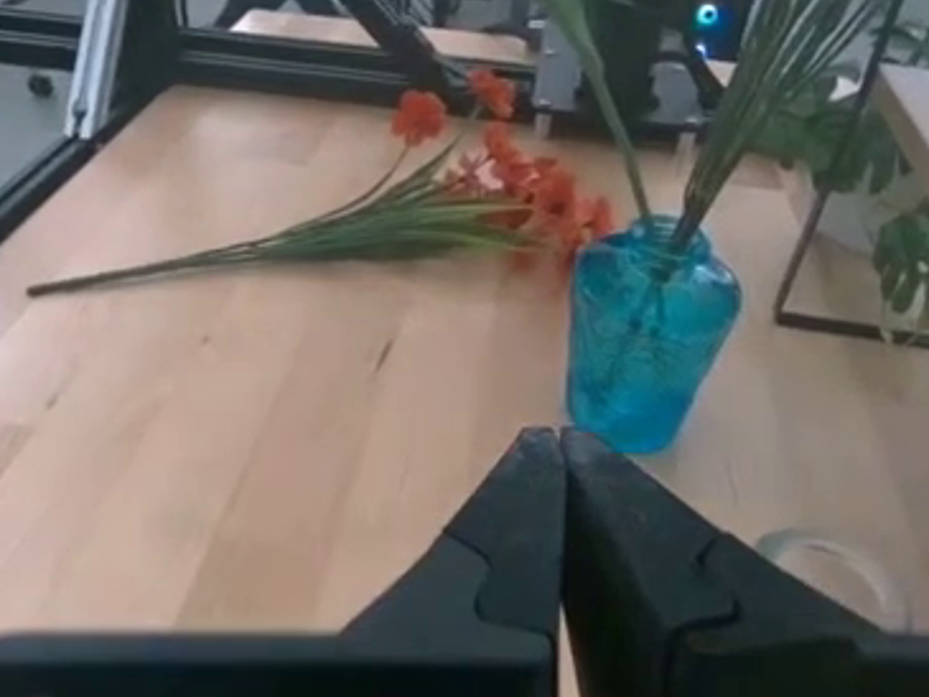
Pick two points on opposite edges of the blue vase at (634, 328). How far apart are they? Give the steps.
Physical size ≈ 6.2 cm
Endpoints: (573, 297), (708, 367)
Size in the image = √((708 - 573)² + (367 - 297)²) = 152 px
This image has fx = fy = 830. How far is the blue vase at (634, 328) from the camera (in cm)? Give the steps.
Distance = focal length × physical size / size in the image = 830 × 6.2 / 152 = 33.9 cm
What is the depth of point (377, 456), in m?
0.354
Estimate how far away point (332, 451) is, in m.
0.355
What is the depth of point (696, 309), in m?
0.324
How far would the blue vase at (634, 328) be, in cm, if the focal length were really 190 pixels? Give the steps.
Distance = focal length × physical size / size in the image = 190 × 6.2 / 152 = 7.8 cm
